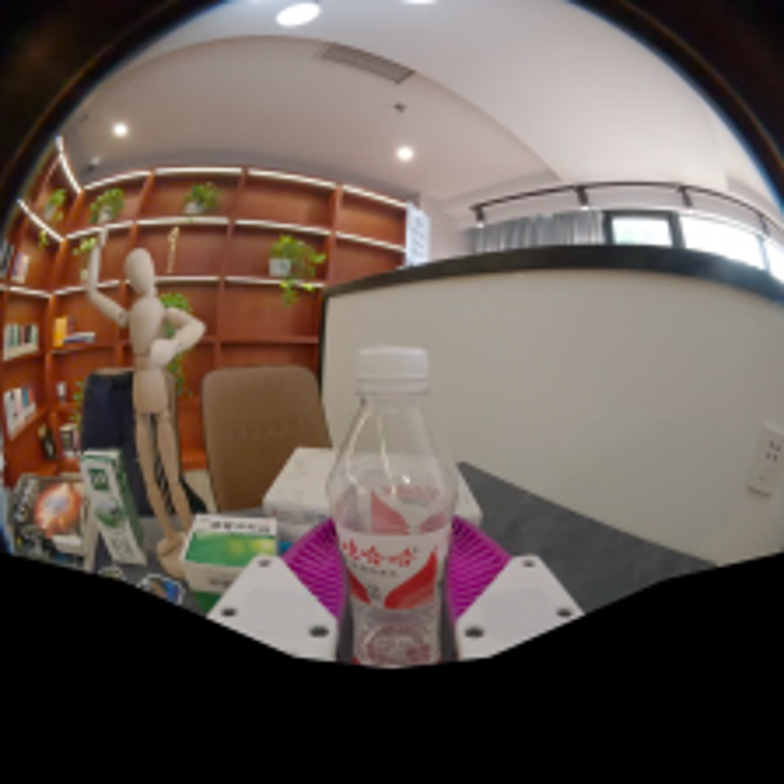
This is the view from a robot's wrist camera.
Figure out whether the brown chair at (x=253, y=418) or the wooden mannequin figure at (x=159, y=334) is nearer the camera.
Looks like the wooden mannequin figure.

